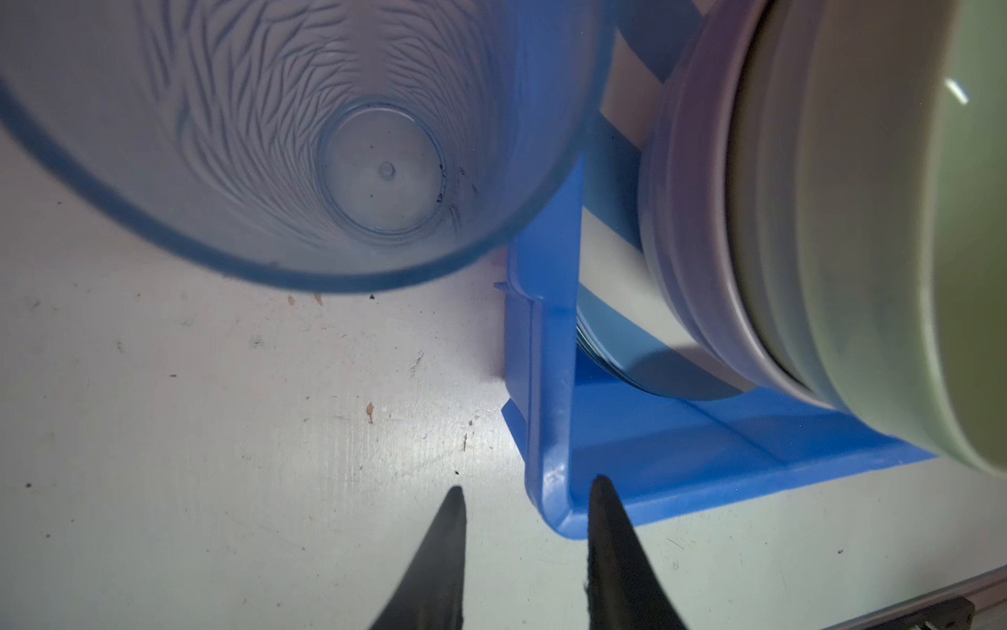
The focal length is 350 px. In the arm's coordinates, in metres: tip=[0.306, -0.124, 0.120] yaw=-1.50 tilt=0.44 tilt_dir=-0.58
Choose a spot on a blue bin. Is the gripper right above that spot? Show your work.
Blue bin: at (687, 455)
Where the gripper would land: (448, 381)
Gap right in the image ≈ 0.087 m
Gap up in the image ≈ -0.012 m
Image right, in the arm's axes = (cos(yaw), sin(yaw)) = (cos(-1.50), sin(-1.50)) = (0.071, -0.997)
Image up, in the arm's axes = (-sin(yaw), cos(yaw)) = (0.997, 0.071)
Move = gap right × image right + gap up × image up = 0.087 × (0.071, -0.997) + (-0.012) × (0.997, 0.071) = (-0.006, -0.088) m
Goal = tip + move = (0.306, -0.124) + (-0.006, -0.088) = (0.300, -0.212) m
Length of the move = √((-0.006)² + (-0.088)²) = 0.088 m
Lined up (within 0.02 m)? 0.088 ≥ 0.02, so no
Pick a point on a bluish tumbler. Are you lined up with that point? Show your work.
Bluish tumbler: at (330, 145)
Where the gripper would land: (448, 381)
Gap right in the image ≈ -0.054 m
Gap up in the image ≈ 0.114 m
Image right, in the arm's axes = (cos(yaw), sin(yaw)) = (cos(-1.50), sin(-1.50)) = (0.071, -0.997)
Image up, in the arm's axes = (-sin(yaw), cos(yaw)) = (0.997, 0.071)
Move = gap right × image right + gap up × image up = -0.054 × (0.071, -0.997) + 0.114 × (0.997, 0.071) = (0.110, 0.062) m
Goal = tip + move = (0.306, -0.124) + (0.110, 0.062) = (0.416, -0.062) m
Length of the move = √(0.110² + 0.062²) = 0.126 m
Lined up (within 0.02 m)? 0.126 ≥ 0.02, so no
